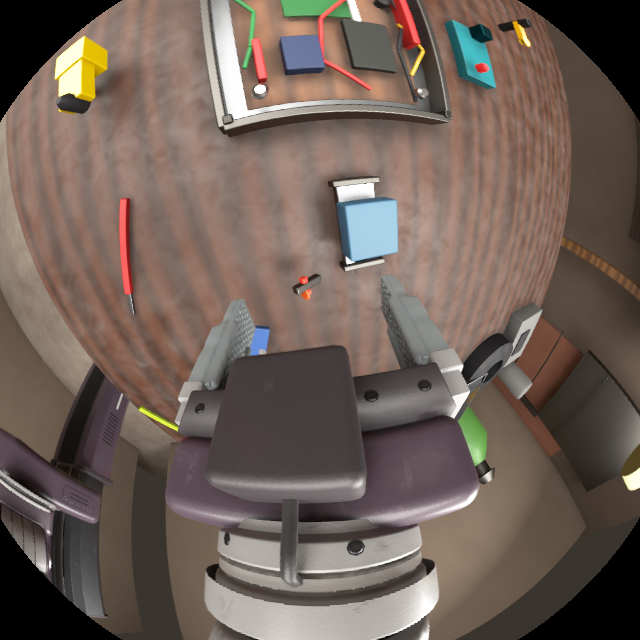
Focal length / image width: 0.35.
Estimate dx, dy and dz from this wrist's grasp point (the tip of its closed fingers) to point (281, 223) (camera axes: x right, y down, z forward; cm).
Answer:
(-4.2, -10.5, 9.7)

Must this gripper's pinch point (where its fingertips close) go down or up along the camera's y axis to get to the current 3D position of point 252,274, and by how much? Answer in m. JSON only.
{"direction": "up", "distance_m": 0.047}

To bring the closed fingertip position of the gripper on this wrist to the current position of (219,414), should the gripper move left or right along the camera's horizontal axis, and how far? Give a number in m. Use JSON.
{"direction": "left", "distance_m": 0.018}

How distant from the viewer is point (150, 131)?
0.140m

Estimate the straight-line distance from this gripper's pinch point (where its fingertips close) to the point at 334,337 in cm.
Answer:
22.9

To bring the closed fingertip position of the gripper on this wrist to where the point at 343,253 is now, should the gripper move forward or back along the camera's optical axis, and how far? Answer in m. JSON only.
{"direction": "forward", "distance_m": 0.107}

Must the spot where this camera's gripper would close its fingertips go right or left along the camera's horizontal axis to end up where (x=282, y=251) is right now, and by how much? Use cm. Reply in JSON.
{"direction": "left", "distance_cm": 4.3}

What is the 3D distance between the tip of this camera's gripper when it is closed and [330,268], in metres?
0.161

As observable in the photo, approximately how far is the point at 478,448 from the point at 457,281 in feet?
4.211

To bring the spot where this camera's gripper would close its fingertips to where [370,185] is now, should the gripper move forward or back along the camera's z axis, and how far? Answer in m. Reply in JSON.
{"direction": "forward", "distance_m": 0.078}

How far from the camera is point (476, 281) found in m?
0.395

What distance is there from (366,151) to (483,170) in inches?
9.03

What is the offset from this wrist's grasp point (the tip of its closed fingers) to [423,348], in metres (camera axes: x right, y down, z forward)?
(0.049, 0.024, -0.067)

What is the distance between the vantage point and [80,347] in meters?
0.921

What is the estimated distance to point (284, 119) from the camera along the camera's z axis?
0.157m

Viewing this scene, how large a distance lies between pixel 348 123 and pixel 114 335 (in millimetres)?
460

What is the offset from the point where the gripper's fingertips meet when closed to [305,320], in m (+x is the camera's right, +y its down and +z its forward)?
(-0.018, 0.013, 0.188)

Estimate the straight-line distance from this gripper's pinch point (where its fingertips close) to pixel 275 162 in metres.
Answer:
0.180

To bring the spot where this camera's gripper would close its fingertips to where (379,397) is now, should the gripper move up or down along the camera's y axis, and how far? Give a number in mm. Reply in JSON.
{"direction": "down", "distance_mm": 36}

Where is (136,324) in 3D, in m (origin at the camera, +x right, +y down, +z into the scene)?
(-0.283, 0.007, 0.270)
